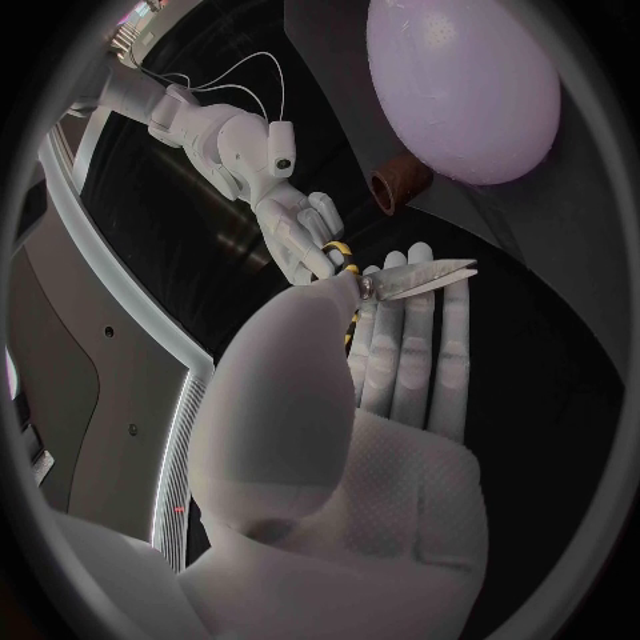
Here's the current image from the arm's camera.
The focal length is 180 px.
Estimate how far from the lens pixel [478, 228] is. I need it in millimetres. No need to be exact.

Roughly 238 millimeters

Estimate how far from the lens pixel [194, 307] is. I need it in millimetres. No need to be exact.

Roughly 1268 millimeters

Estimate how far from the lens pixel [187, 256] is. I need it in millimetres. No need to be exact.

Roughly 1039 millimeters

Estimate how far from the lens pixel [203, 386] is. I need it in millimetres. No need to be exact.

Roughly 1350 millimeters

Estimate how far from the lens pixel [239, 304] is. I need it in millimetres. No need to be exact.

Roughly 1292 millimeters

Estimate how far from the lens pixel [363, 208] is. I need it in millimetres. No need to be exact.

Roughly 1029 millimeters

